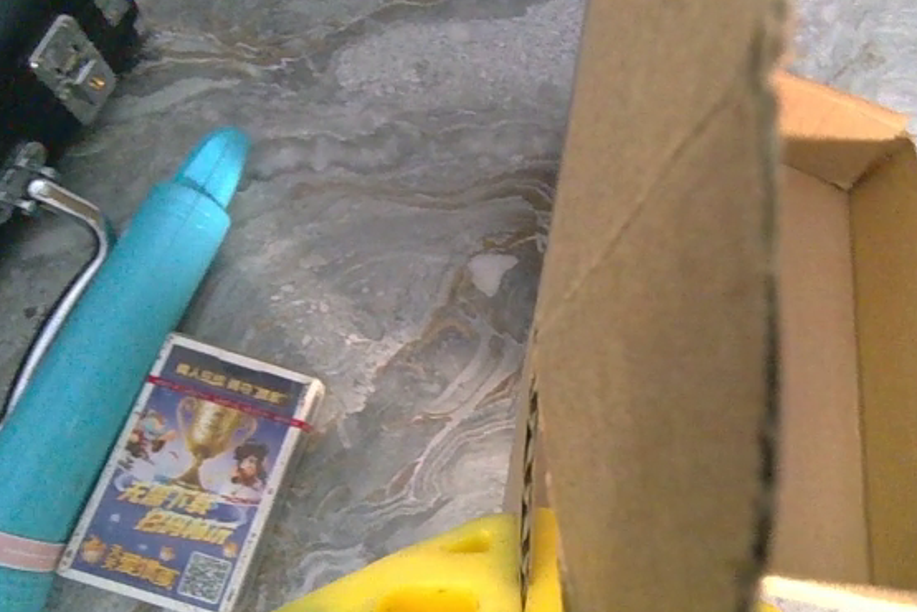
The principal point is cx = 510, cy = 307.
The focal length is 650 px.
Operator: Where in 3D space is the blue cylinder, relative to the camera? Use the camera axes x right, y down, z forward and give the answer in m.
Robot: (-0.155, 0.054, 0.210)
